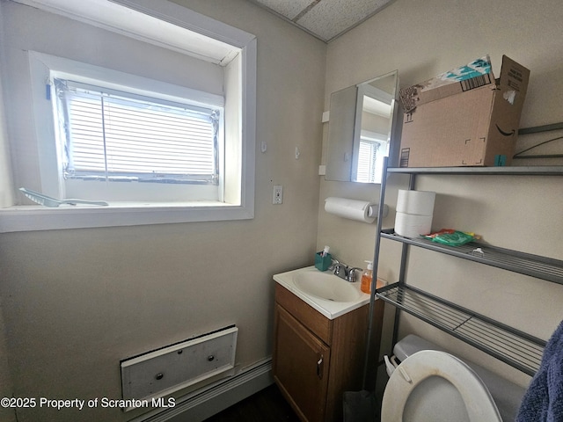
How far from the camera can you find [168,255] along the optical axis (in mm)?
1115

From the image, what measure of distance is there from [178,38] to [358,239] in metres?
1.49

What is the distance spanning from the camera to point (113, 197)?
1162 mm

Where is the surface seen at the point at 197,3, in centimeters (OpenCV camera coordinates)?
(-40, -100, 105)

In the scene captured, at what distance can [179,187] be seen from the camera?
1.33 meters

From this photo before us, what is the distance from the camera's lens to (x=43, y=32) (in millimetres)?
925

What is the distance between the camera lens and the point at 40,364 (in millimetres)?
909

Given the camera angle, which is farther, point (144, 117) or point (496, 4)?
point (144, 117)

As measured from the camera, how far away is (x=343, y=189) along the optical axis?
1.45 metres

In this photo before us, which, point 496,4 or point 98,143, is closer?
point 496,4

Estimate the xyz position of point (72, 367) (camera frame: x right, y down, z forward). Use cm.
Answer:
(-92, 69, 96)

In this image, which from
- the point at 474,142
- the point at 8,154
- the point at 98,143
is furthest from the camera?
the point at 98,143

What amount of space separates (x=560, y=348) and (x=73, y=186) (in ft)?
5.72

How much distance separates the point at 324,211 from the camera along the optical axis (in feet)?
5.26

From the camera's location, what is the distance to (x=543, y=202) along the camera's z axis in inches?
29.1

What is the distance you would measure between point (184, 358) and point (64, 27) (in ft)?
5.47

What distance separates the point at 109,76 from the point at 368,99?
1.33 meters

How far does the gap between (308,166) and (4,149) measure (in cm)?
144

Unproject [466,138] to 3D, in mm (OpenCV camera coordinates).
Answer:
(626, -245, 736)

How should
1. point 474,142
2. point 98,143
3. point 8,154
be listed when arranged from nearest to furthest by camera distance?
1. point 474,142
2. point 8,154
3. point 98,143

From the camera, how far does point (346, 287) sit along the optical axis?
129cm

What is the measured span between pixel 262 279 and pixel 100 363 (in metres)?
0.87

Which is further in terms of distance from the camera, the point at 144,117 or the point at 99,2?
the point at 144,117
